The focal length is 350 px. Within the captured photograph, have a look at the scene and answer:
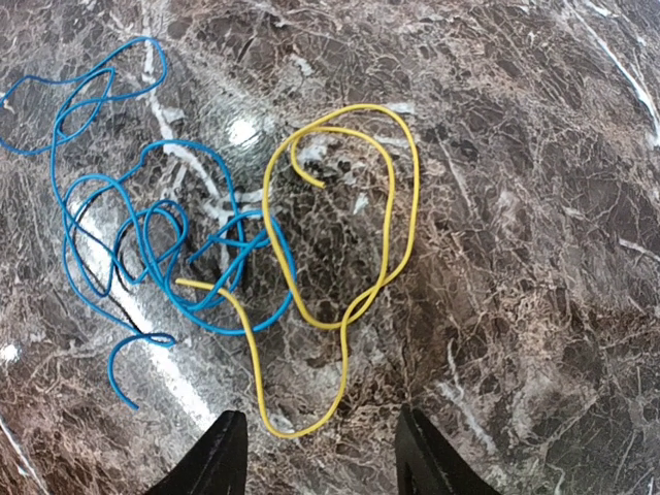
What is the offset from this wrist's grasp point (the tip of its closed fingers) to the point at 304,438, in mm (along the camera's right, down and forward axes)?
(-7, 30, 44)

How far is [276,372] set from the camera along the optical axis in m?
0.142

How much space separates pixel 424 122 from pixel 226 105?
0.303 ft

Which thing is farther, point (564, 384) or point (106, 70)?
point (106, 70)

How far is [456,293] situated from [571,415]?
9.0 cm

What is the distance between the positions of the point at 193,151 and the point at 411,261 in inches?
4.34

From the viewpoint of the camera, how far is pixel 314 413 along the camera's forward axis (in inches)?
5.46

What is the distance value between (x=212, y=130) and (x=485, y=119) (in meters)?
0.128

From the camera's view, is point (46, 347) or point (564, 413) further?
point (46, 347)

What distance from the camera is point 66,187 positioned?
159mm

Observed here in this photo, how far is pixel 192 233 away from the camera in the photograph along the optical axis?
0.150 m

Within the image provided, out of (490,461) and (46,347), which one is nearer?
(490,461)

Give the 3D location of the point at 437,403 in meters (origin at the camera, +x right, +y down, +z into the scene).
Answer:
(0.050, 0.066, 0.135)

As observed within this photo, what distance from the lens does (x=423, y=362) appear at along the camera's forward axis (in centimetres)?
13.7

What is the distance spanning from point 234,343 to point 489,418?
117 mm

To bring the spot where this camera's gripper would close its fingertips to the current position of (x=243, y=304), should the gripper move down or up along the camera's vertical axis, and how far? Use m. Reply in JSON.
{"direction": "up", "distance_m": 0.028}

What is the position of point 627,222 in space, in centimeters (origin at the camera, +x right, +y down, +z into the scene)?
(15.8, -1.4, 13.4)

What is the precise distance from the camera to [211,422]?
14.1 centimetres

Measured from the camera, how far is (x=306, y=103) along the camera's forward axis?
152 millimetres

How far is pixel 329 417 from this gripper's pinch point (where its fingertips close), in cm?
4.9

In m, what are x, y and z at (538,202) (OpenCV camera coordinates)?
(0.100, -0.021, 0.140)

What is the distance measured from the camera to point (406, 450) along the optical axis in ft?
0.283

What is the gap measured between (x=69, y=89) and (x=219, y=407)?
0.205 m

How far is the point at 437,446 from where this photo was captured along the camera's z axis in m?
0.070

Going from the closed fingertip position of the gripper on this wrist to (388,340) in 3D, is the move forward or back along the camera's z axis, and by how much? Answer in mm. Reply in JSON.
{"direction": "forward", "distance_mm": 46}
